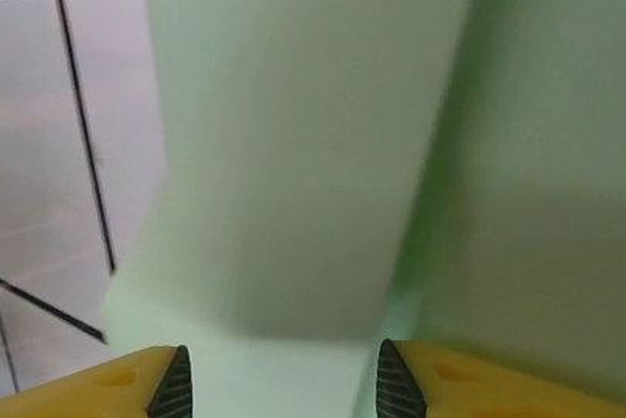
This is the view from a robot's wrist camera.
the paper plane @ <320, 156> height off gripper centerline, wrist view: up by 1.3 inches
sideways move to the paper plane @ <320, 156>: right by 0.2 inches
